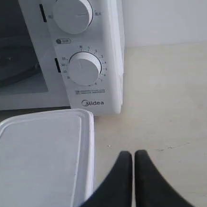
In reality, the knob located at (84,68) is 45 millimeters wide.
In the real scene, the knob located at (84,68) and the container located at (35,162) are separated by 136 millimeters, point to point.
When the knob located at (84,68) and the container located at (35,162) are compared by distance to the camera, the closer is the container.
